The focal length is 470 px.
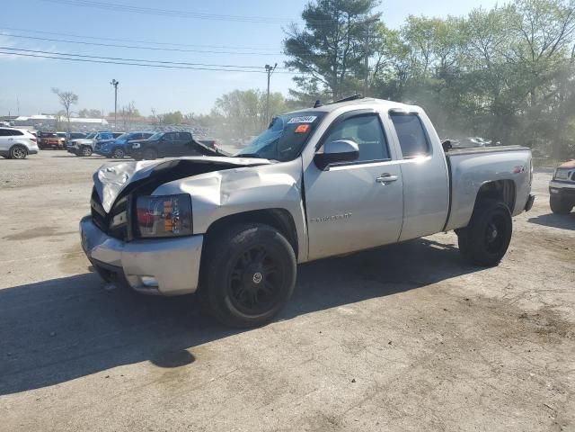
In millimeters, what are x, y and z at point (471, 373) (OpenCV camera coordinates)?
(1274, 1087, 3271)

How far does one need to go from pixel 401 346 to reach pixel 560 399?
3.57ft

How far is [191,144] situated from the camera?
5.43 meters

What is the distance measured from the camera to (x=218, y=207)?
3.60m

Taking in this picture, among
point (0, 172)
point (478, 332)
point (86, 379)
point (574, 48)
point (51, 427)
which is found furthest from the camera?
point (574, 48)

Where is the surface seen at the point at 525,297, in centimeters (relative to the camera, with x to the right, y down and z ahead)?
(242, 83, 480)

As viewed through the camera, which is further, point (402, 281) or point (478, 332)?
point (402, 281)

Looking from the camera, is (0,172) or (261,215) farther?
(0,172)

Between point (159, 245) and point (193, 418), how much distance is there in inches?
50.6

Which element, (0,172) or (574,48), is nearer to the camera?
(0,172)

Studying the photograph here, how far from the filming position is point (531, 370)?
3326 mm

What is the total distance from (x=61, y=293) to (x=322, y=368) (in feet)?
9.55

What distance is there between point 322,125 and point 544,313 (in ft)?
8.85

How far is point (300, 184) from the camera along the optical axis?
4082 mm

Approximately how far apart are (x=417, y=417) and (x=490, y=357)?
1057mm

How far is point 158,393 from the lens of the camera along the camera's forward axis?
2.97 m

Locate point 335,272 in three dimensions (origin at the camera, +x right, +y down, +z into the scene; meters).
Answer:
(0.56, 0.66, 5.54)

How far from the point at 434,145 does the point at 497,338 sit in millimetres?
2221

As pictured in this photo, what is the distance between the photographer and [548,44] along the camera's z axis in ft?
127

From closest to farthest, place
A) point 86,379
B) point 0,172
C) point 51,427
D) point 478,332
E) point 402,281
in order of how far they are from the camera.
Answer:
point 51,427 → point 86,379 → point 478,332 → point 402,281 → point 0,172

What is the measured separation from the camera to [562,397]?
9.77 ft

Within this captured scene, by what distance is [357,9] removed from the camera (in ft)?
143

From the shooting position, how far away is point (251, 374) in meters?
3.21
